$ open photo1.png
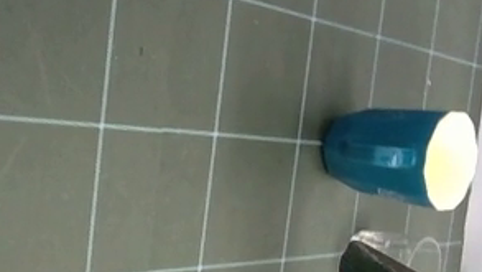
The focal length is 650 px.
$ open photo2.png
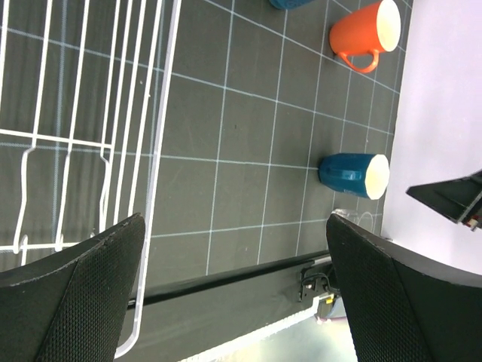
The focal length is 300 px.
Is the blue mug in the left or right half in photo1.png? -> right
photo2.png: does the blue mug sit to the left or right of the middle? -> right
